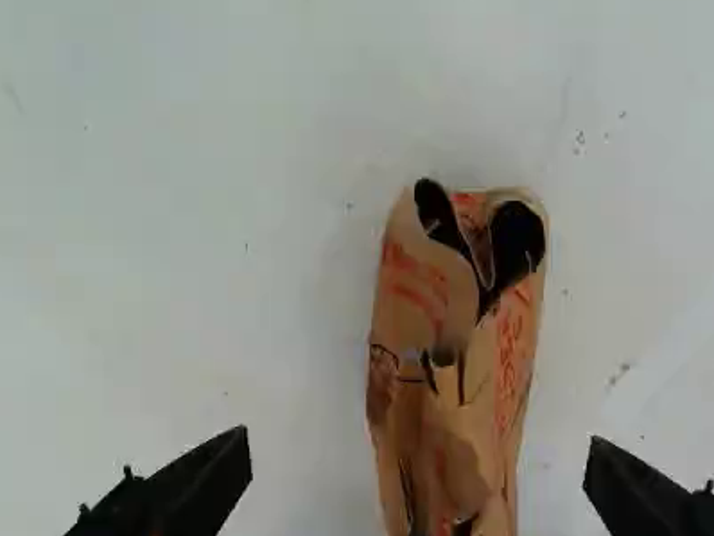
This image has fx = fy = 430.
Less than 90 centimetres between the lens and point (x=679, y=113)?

Yes.

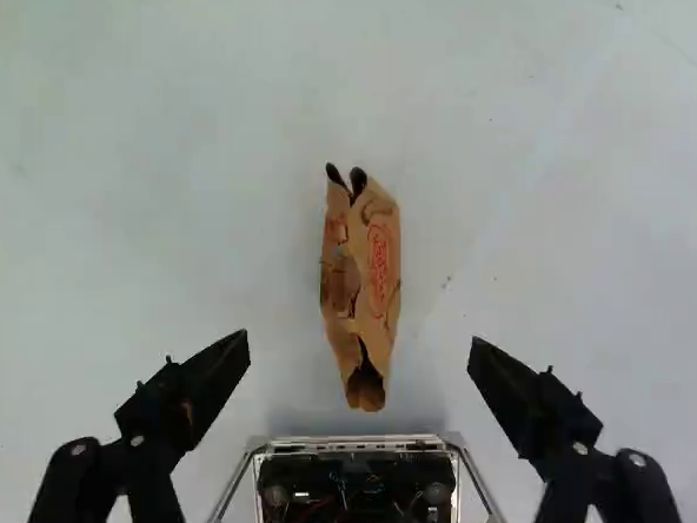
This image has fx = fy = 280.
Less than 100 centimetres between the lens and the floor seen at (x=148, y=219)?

Yes.

